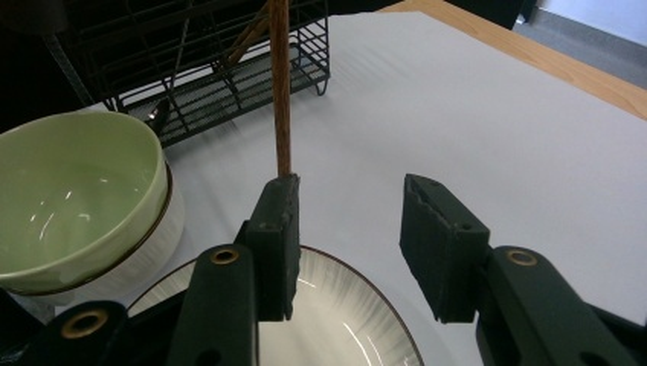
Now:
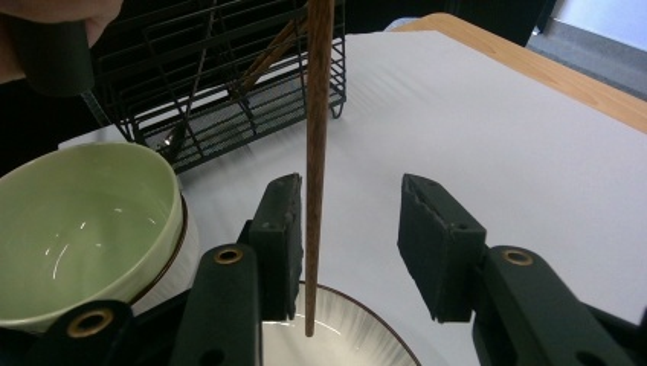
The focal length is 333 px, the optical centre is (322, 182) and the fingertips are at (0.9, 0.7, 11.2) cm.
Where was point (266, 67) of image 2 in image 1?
[250, 43]
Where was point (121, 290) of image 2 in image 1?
[106, 247]
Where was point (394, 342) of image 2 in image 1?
[373, 295]
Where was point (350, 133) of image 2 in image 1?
[334, 109]
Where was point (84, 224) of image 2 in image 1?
[70, 194]
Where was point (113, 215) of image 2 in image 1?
[99, 185]
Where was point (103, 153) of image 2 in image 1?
[86, 122]
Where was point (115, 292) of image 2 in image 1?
[100, 248]
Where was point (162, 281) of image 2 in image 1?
[148, 243]
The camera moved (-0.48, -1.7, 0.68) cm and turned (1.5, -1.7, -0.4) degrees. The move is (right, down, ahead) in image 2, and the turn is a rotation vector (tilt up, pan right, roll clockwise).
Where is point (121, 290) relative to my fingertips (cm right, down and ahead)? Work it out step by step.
Match in image 1: (106, 247)
Lens distortion: small
With the camera's turn undone = (106, 247) rotated by (-1.5, 1.7, 0.4) degrees = (118, 253)
Shift in y = 253 - 290 = -37 px
Pixels from centre = 253 - 182 = 71 px
Depth = (focal length * move down - pixels from centre * move ahead) / shift = (333 * (-1.7) - 71 * 0.68) / (-37) = (-566.1 - 48.28) / (-37) = -614.38 / (-37) = 16.6 cm
Right of the camera = (x - centre x) * depth / focal length = (121 - 322) * 16.6 / 333 = -10.0 cm
Down from the camera = (y - centre y) * depth / focal length = (290 - 182) * 16.6 / 333 = 5.4 cm
Offset = (right, down, depth) - fingertips = (-10.0, 5.4, 16.6) - (0.9, 0.7, 11.2) = (-10.9, 4.7, 5.4) cm
Between the fingers? no
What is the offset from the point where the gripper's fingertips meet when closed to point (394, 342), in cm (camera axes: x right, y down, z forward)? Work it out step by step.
Match in image 1: (373, 295)
Lens distortion: small
With the camera's turn undone = (373, 295) rotated by (-1.5, 1.7, 0.4) degrees = (383, 306)
Shift in y = 306 - 342 = -36 px
Pixels from centre = 306 - 182 = 124 px
Depth = (focal length * move down - pixels from centre * move ahead) / shift = (333 * (-1.7) - 124 * 0.68) / (-36) = (-566.1 - 84.32) / (-36) = -650.42 / (-36) = 18.1 cm
Right of the camera = (x - centre x) * depth / focal length = (394 - 322) * 18.1 / 333 = 3.9 cm
Down from the camera = (y - centre y) * depth / focal length = (342 - 182) * 18.1 / 333 = 8.7 cm
Offset = (right, down, depth) - fingertips = (3.9, 8.7, 18.1) - (0.9, 0.7, 11.2) = (3.0, 8.0, 6.9) cm
Between the fingers? no
